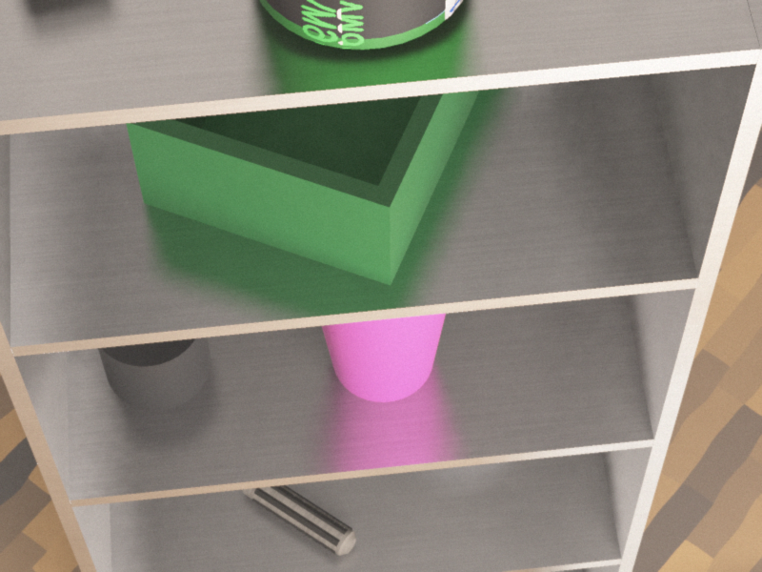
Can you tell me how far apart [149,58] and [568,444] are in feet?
1.099

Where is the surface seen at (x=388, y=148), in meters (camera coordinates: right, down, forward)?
(0.003, -0.058, 0.752)

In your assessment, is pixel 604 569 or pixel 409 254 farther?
pixel 604 569

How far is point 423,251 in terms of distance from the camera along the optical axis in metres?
0.730

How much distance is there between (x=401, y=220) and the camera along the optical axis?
27.61 inches

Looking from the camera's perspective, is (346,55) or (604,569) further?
(604,569)

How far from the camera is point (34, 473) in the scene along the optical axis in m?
1.173

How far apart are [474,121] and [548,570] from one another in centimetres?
31.4

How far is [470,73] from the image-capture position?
592 millimetres

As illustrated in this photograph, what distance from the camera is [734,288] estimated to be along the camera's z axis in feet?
4.066

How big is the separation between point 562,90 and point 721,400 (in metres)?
0.477

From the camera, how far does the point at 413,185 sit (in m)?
0.702

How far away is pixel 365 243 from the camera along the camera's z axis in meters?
0.702

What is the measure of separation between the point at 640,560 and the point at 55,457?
46.6cm

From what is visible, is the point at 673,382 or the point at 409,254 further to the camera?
the point at 673,382

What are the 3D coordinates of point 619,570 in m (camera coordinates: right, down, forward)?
(0.131, 0.156, 0.986)

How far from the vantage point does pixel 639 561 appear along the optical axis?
1137 mm

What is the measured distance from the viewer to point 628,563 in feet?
3.212

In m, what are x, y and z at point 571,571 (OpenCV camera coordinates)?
(0.119, 0.179, 1.126)

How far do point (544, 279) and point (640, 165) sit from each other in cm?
7.0

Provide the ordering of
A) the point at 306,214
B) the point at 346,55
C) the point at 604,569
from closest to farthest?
the point at 346,55, the point at 306,214, the point at 604,569

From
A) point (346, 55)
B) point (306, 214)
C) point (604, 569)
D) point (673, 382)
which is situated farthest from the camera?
point (604, 569)

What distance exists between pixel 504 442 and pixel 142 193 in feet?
0.728
